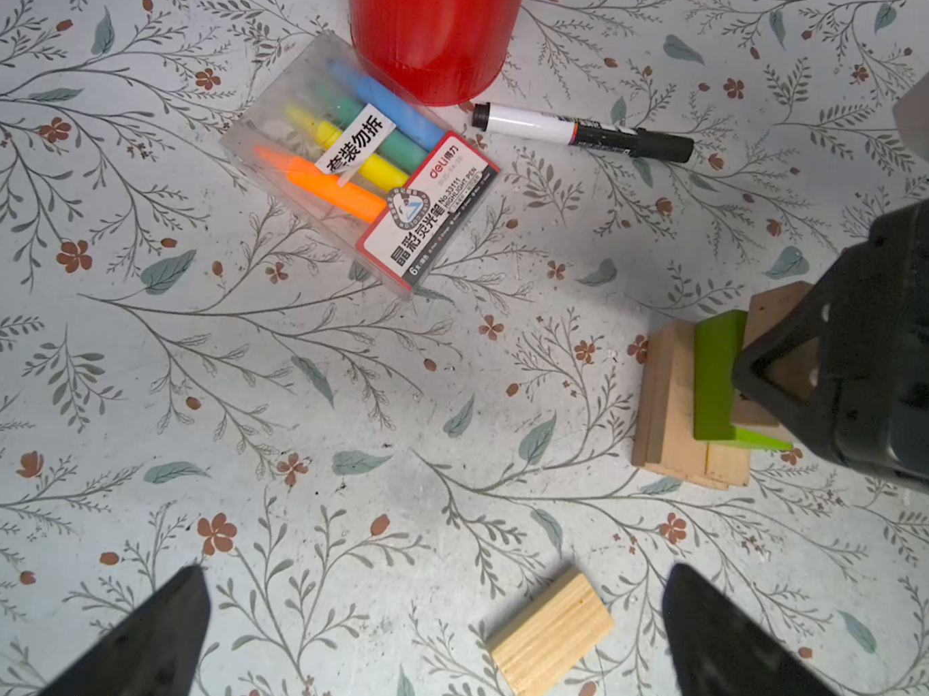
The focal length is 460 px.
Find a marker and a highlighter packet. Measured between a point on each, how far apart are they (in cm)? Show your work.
Marker: pixel (499, 118), depth: about 28.9 cm
Highlighter packet: pixel (336, 141), depth: about 26.9 cm
Difference across the image: about 10.1 cm
Depth difference = 28.9 - 26.9 = 2.0 cm
Straight-line distance = sqrt(difference across the image^2 + depth difference^2) = sqrt(10.1^2 + 2.0^2) = 10.3 cm
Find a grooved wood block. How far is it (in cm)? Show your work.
Location: (554, 632)
Edges: (504, 677), (597, 595)
Size in the image = sqrt((597 - 504)^2 + (677 - 595)^2) = 124 px
True size: about 5.9 cm
Distance from the camera = focal length * true size / size in the image = 460 * 5.9 / 124 = 21.9 cm
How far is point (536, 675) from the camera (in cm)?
22.5
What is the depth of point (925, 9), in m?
0.368
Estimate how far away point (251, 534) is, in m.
0.237
